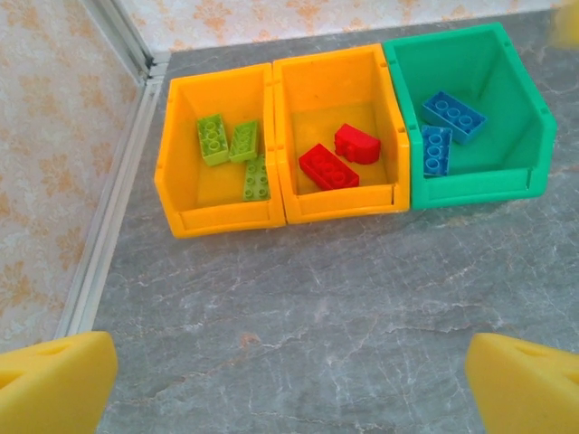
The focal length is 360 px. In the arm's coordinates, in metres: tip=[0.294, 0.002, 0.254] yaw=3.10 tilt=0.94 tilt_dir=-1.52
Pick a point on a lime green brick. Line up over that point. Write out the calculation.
Lime green brick: pixel (244, 144)
Where the gripper would land: (328, 388)
Gap right in the image ≈ -0.083 m
Gap up in the image ≈ 0.259 m
Image right, in the arm's axes = (cos(yaw), sin(yaw)) = (cos(3.10), sin(3.10)) = (-0.999, 0.042)
Image up, in the arm's axes = (-sin(yaw), cos(yaw)) = (-0.042, -0.999)
Move = gap right × image right + gap up × image up = -0.083 × (-0.999, 0.042) + 0.259 × (-0.042, -0.999) = (0.072, -0.262) m
Goal = tip + move = (0.294, 0.002) + (0.072, -0.262) = (0.366, -0.260) m
Distance to move = √(0.072² + (-0.262)²) = 0.272 m
Lined up before the move (within 0.02 m)? 0.272 ≥ 0.02, so no
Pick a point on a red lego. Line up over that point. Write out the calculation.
Red lego: pixel (320, 165)
Where the gripper would land: (328, 388)
Gap right in the image ≈ 0.005 m, after correcting for the viewing angle (in raw pixels, the point is left of the landing spot)
Gap up in the image ≈ 0.218 m
Image right, in the arm's axes = (cos(yaw), sin(yaw)) = (cos(3.10), sin(3.10)) = (-0.999, 0.042)
Image up, in the arm's axes = (-sin(yaw), cos(yaw)) = (-0.042, -0.999)
Move = gap right × image right + gap up × image up = 0.005 × (-0.999, 0.042) + 0.218 × (-0.042, -0.999) = (-0.014, -0.218) m
Goal = tip + move = (0.294, 0.002) + (-0.014, -0.218) = (0.280, -0.216) m
Distance to move = √((-0.014)² + (-0.218)²) = 0.218 m
Lined up before the move (within 0.02 m)? 0.218 ≥ 0.02, so no
